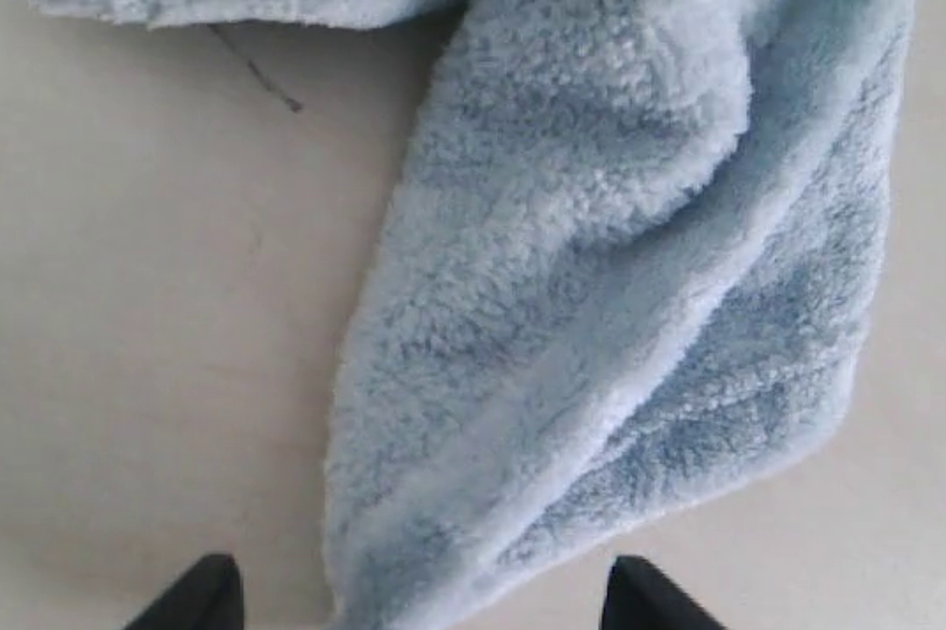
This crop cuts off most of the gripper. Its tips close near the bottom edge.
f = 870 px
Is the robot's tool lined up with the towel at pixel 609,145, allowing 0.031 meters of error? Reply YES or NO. NO
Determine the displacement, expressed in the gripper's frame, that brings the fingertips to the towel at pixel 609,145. 0.030 meters right, 0.059 meters up and 0.046 meters forward
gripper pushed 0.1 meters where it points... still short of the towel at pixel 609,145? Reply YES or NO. NO
